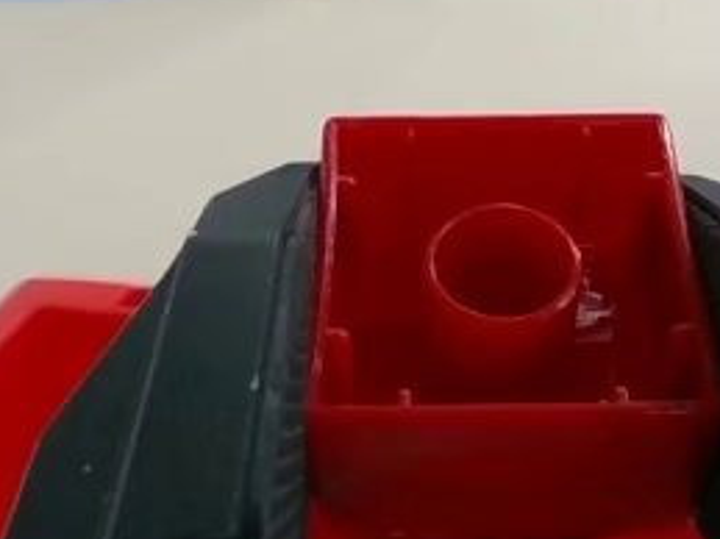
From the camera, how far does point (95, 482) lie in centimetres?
6.5

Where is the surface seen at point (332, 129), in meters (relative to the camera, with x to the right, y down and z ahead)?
(-0.003, -0.013, 0.097)

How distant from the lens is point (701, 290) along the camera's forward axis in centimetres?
8.3

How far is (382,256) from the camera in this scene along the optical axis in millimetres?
98

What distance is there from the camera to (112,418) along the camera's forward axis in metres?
0.067

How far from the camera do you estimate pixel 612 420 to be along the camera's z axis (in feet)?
0.256

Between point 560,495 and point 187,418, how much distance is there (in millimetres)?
33

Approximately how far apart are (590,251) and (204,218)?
35 mm

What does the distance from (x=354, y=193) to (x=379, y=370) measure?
0.016 metres

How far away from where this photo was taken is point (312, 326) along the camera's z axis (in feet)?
0.278

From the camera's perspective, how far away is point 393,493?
0.284 feet

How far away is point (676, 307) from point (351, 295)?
2.8 cm

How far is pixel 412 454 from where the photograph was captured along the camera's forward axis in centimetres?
8.3

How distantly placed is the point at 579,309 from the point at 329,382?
2.3cm

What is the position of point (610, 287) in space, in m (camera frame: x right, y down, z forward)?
(0.021, 0.001, 0.094)

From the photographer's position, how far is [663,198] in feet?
0.296

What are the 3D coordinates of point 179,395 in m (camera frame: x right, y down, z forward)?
(-0.011, 0.007, 0.068)
